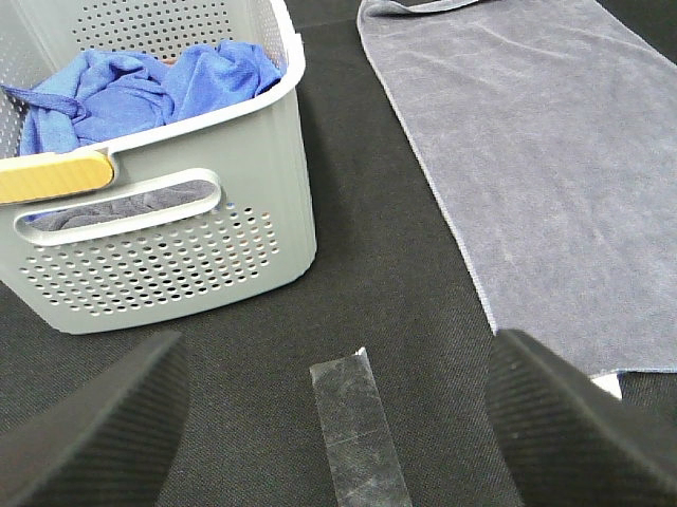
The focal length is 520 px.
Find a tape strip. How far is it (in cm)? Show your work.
Location: (358, 427)
Endpoints: (326, 445), (388, 426)
Size in the image = sqrt((388 - 326)^2 + (445 - 426)^2) = 65 px
Physical size: about 4.3 cm
Distance from the camera = focal length * physical size / size in the image = 520 * 4.3 / 65 = 34.4 cm
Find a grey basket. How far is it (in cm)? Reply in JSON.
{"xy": [169, 255], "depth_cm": 36.0}
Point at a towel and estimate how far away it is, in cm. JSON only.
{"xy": [540, 180], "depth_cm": 48.8}
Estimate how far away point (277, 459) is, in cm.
34.5
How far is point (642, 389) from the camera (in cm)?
35.3
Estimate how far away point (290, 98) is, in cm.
31.2
